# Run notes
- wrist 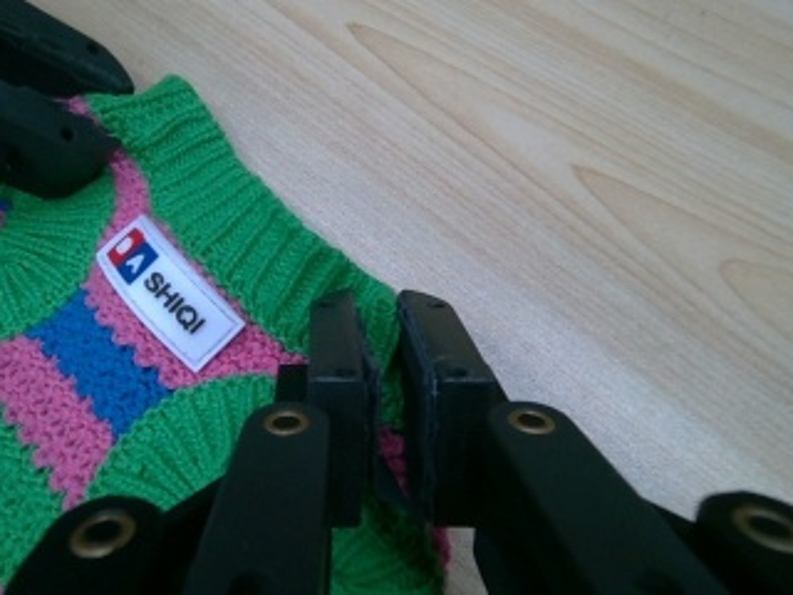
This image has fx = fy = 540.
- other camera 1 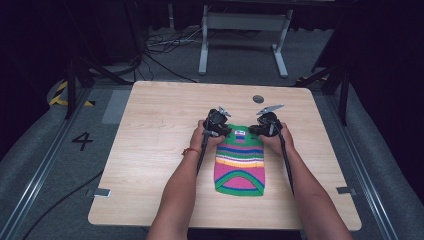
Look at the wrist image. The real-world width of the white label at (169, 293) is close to 1.3 centimetres.
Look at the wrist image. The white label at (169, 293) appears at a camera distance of 9.9 centimetres.
